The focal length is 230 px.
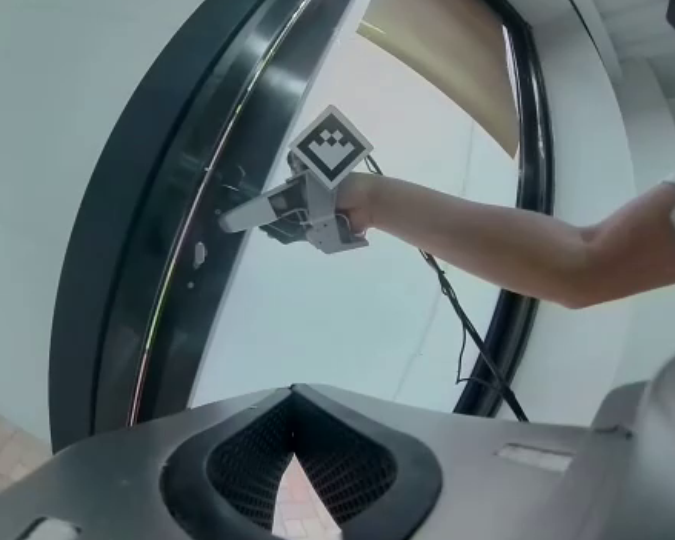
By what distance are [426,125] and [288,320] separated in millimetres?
474

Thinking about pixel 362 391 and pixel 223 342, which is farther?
pixel 362 391

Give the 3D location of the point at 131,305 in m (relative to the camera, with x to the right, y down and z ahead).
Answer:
(-0.206, 0.039, 0.176)

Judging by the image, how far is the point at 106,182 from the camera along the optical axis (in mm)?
143

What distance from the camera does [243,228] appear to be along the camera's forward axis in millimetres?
252

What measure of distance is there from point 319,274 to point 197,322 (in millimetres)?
198

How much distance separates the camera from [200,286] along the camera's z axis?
0.286 m

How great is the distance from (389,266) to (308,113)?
11.77 inches

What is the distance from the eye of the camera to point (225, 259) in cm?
29.8

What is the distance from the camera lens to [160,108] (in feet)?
0.520

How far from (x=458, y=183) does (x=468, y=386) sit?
50.2 cm

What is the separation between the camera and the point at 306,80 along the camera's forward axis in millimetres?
325

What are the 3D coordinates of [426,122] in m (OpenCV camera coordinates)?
(0.200, -0.305, 0.440)

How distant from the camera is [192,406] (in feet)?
0.973

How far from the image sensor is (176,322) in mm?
274

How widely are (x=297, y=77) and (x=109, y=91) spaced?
289 mm

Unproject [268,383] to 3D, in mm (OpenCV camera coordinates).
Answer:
(-106, 188, 346)

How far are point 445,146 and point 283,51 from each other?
0.374 meters

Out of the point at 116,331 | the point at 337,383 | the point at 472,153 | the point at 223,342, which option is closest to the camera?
the point at 116,331

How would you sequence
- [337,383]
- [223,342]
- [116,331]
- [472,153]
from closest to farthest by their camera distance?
1. [116,331]
2. [223,342]
3. [337,383]
4. [472,153]

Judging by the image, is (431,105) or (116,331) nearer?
(116,331)

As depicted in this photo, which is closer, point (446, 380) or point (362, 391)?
point (362, 391)

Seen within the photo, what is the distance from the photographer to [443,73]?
0.462 metres
